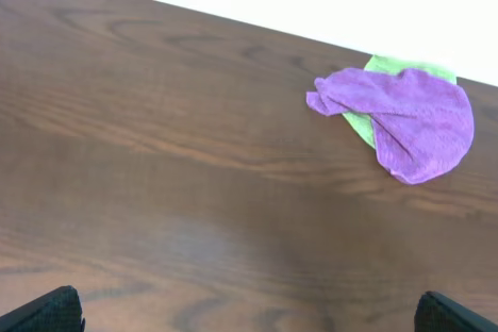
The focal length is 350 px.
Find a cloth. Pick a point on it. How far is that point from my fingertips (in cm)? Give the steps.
Where the fingertips would meet: at (243, 316), depth: about 9.5 cm
Cloth: at (416, 105), depth: about 56.7 cm
Forward = object depth - fingertip depth = 56.7 - 9.5 = 47.2 cm
Right of the fingertips: about 28.4 cm
Down from the fingertips: about -17.4 cm
Total distance = sqrt(forward^2 + right^2 + down^2) = sqrt(47.2^2 + 28.4^2 + (-17.4)^2) = 57.8 cm
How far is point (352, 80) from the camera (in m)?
0.59
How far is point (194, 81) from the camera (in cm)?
56.1
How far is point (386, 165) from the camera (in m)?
0.53
